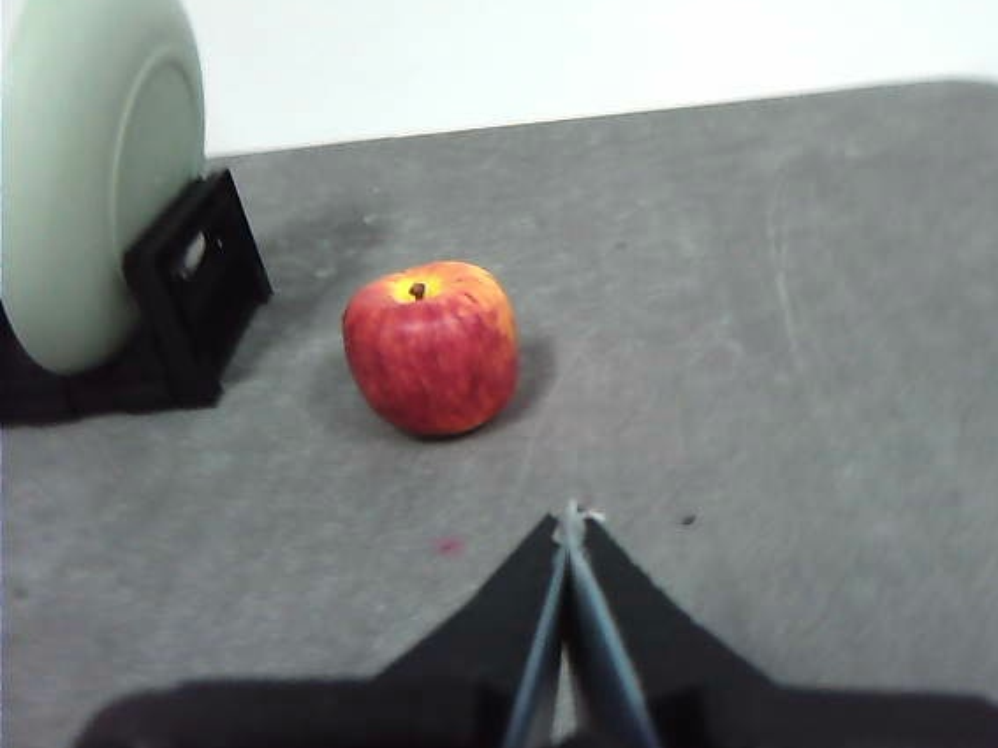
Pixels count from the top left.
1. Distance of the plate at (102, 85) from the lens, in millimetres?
311 mm
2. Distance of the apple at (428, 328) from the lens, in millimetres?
312 mm
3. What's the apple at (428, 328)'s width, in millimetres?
69 mm
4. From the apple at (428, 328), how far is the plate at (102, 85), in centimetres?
15.8 cm
